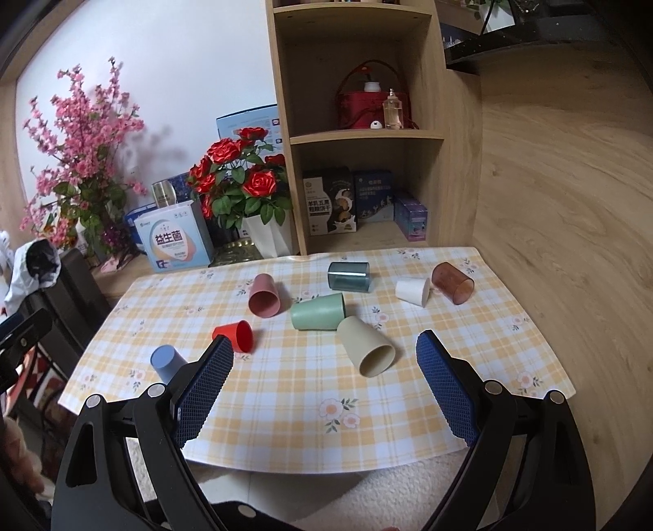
Query: Any idea how far the point at (440, 226) is from the point at (431, 276) in cm? Reply in plain English.
Result: Around 18 cm, point to point.
Query: What distance separates the point at (181, 318) from the camera in cm? Reply in plain English.
Result: The point at (181, 318) sits about 58 cm away.
Query: Give me the direct distance from the point at (533, 342) to the point at (491, 229). Give it in cm. Reply in plain English.
Result: The distance is about 35 cm.
Query: Let me know the depth of the point at (440, 226). Give it in cm. Reply in plain English.
Result: It's 70 cm away.
Query: Q: distance between the point at (391, 436) and the point at (261, 177) in cm? Reply in plain English.
Result: It's about 60 cm.
Query: Looking from the camera, how much further away is the point at (431, 276) than the point at (391, 436) in cm? Reply in plain English.
Result: Depth difference is 32 cm.
Query: Is the point at (491, 229) located more distant from the camera compared to the point at (533, 342)?
Result: yes
Query: Guess how far the point at (261, 177) is from the lens. Give it in cm. Reply in plain English.
Result: The depth is 57 cm.
